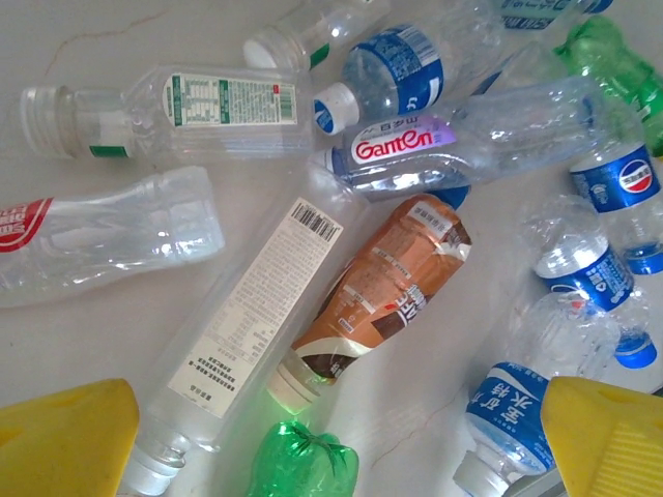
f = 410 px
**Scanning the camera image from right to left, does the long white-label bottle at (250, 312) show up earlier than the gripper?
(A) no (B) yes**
A

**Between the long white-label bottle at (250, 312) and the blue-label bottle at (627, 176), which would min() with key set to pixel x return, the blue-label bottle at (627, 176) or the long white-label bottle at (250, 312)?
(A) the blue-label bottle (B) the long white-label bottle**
B

